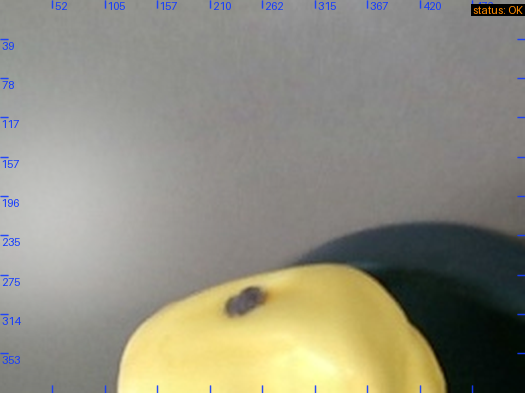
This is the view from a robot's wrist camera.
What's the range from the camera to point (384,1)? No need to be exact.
253 millimetres
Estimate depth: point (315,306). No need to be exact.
125 millimetres
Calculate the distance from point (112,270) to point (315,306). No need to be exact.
193 millimetres
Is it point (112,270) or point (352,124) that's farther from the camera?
Point (112,270)
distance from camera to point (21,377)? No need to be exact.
329 millimetres
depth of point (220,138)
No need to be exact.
282 millimetres
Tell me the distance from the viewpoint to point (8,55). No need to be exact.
307 millimetres
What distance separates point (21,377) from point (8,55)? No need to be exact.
128 millimetres
